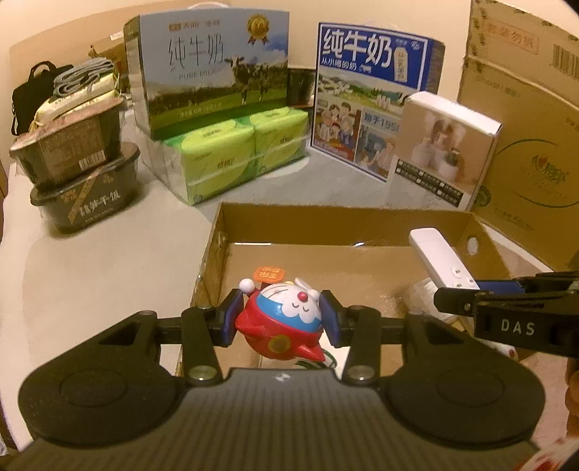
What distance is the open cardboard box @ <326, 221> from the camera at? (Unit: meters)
0.309 m.
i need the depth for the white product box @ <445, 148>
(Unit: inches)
11.2 in.
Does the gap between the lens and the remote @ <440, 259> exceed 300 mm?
No.
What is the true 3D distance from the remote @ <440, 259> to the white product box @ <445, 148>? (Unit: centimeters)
18.0 cm.
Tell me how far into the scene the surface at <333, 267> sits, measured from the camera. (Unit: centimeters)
30.8 cm.
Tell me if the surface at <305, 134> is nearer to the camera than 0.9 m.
Yes.
